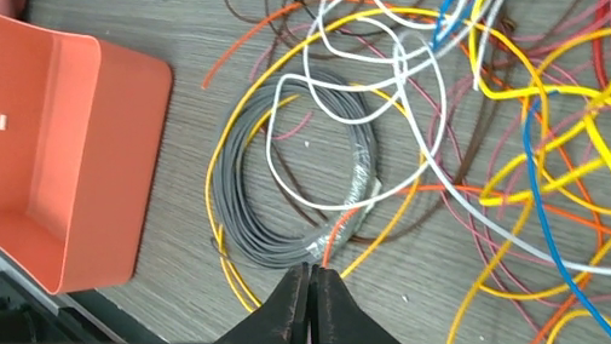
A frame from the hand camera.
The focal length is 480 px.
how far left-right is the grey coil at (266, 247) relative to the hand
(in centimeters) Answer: 3.1 centimeters to the left
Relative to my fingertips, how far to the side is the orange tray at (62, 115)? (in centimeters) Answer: 24.2 centimeters to the left
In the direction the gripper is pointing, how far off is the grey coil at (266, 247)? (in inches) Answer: Roughly 3.6 inches
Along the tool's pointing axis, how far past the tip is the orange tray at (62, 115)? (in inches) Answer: Roughly 10.9 inches
